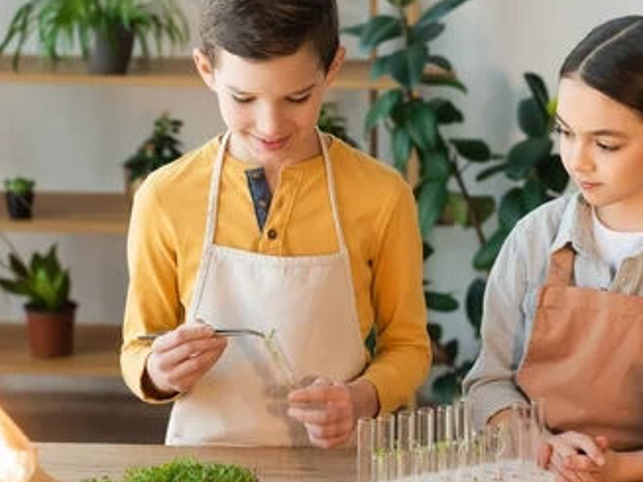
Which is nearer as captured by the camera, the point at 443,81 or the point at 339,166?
the point at 339,166

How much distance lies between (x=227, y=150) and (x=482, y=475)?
2.47 ft

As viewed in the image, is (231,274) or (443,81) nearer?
(231,274)

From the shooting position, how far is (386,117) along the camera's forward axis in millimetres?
3698

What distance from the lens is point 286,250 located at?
2.12 metres

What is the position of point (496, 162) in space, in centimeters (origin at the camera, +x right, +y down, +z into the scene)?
(56, -25, 412)

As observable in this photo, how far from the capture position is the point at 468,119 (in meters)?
4.09

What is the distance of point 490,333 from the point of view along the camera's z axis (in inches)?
83.1

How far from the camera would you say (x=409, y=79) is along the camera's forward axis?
11.7 feet

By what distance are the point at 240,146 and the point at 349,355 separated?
0.39 metres

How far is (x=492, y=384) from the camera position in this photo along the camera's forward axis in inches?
81.3

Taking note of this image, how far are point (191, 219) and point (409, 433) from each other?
629 mm

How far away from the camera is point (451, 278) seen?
4208 millimetres

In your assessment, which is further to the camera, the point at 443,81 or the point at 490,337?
the point at 443,81

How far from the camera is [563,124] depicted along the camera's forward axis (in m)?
2.03

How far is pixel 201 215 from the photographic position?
2.11 meters

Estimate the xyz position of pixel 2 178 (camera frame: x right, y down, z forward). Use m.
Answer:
(-1.02, -0.20, 4.17)

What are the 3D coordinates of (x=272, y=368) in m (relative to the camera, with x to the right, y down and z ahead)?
(-0.08, 0.21, 2.12)

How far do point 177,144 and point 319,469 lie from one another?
2.22 m

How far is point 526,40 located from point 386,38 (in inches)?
23.5

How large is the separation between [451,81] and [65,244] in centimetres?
140
